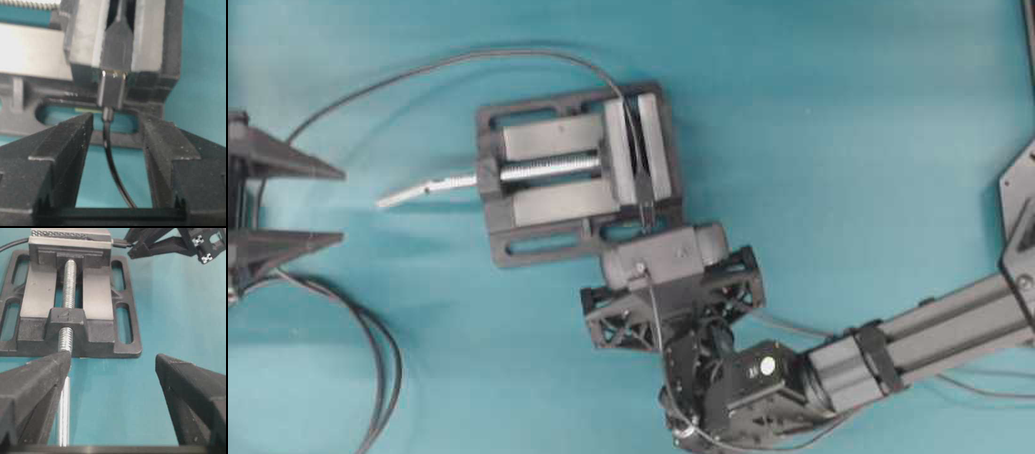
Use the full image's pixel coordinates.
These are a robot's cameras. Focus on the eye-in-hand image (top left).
Tell me the distance from the viewpoint to the fixed female connector at (116, 39). In mm, please. approx. 198 mm
In this picture, how far from the camera is the surface at (49, 61)? In mm, please. approx. 221 mm
depth from camera for the surface at (151, 17)
In mm, please. approx. 209 mm
